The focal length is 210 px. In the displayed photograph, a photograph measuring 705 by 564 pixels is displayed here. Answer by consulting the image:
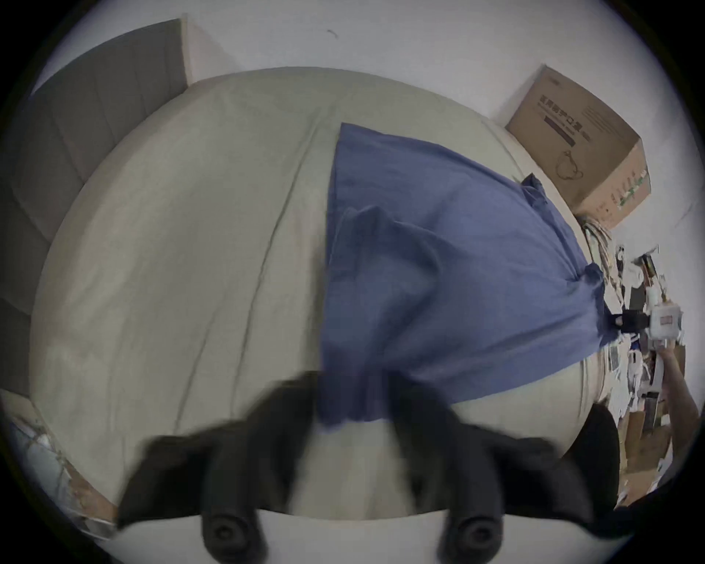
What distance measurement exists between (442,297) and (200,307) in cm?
20.3

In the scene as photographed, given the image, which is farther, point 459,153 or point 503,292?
point 459,153

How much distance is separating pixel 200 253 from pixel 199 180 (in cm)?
11.2

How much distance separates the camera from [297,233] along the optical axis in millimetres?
178

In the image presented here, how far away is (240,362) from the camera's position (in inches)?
5.12

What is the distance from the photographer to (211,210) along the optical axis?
0.565 ft

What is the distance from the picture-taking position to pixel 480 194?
0.26 metres

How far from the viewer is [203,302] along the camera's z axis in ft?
0.46

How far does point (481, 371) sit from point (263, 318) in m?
0.19

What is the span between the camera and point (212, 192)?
0.18 metres

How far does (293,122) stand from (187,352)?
0.34 metres

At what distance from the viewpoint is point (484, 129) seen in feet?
1.63

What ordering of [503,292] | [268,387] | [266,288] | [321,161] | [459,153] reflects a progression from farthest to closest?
1. [459,153]
2. [321,161]
3. [503,292]
4. [266,288]
5. [268,387]

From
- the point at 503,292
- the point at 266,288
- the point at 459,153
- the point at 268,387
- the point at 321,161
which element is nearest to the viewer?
the point at 268,387

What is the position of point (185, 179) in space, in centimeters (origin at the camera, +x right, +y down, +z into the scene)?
(-20.7, -12.9, 18.3)

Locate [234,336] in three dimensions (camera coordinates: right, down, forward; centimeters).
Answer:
(-8.7, 4.0, 13.6)

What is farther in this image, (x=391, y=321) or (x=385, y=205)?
(x=385, y=205)

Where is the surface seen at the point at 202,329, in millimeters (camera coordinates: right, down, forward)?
(-116, 36, 131)

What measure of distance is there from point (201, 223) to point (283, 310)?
12.5 centimetres

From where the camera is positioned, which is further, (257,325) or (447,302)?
(447,302)

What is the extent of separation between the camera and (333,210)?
19.4 cm

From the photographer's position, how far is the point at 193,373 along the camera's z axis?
0.12m

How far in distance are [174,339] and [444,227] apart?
0.28 metres
